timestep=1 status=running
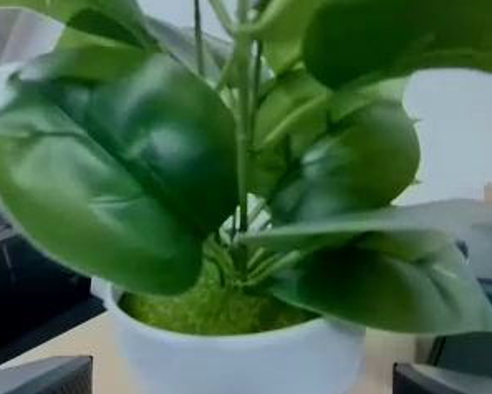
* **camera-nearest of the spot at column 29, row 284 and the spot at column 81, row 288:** the spot at column 29, row 284
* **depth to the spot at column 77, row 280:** 31 inches
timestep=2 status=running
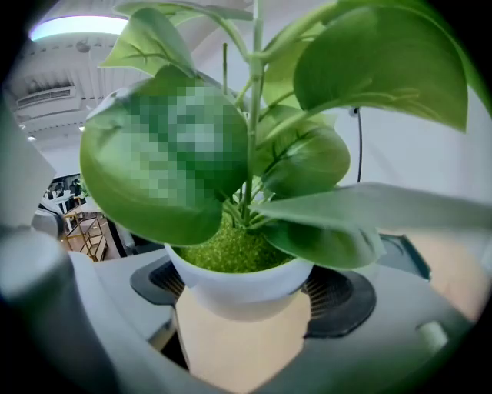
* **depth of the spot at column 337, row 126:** 17 inches
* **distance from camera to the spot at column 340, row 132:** 17 inches
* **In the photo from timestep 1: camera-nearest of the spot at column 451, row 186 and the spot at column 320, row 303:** the spot at column 320, row 303
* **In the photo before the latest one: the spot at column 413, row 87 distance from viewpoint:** 19 inches
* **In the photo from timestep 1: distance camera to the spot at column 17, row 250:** 25 inches
